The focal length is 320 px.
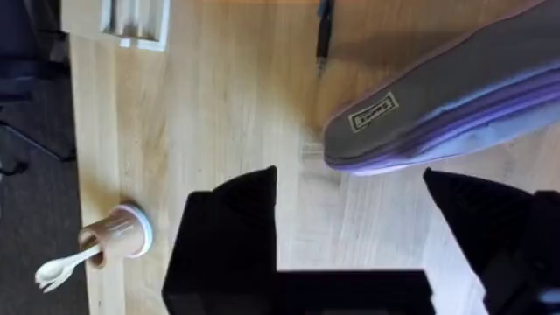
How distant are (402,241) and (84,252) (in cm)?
39.5

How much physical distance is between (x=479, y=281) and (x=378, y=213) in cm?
11.1

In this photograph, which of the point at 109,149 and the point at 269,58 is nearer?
the point at 269,58

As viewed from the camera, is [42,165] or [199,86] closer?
[199,86]

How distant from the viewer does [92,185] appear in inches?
19.66

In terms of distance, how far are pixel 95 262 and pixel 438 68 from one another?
452 millimetres

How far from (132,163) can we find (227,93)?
0.189 metres

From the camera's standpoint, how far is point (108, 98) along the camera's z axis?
0.450m

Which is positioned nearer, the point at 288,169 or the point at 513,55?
the point at 513,55

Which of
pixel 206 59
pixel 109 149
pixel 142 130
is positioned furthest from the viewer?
pixel 109 149

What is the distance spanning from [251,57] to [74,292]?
2155 mm

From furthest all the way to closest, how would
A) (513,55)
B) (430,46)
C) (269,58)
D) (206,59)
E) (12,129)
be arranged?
(12,129) > (206,59) > (269,58) > (430,46) > (513,55)

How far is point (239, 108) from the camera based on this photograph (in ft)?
1.213

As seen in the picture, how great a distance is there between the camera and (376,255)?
1.116 feet

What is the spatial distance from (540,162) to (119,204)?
0.511m

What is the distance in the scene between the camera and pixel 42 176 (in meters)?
1.787

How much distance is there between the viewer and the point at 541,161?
26.7 cm

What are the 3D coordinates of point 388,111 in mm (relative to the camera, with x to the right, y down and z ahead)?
(82, -37, 237)

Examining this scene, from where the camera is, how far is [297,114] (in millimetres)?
343

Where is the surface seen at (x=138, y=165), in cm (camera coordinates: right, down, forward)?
(-19.6, 0.7, 45.1)

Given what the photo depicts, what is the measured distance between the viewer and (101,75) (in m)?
0.446

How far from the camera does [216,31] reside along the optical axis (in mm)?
363

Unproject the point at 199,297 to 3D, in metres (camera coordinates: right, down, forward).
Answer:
(-0.023, 0.041, 0.095)
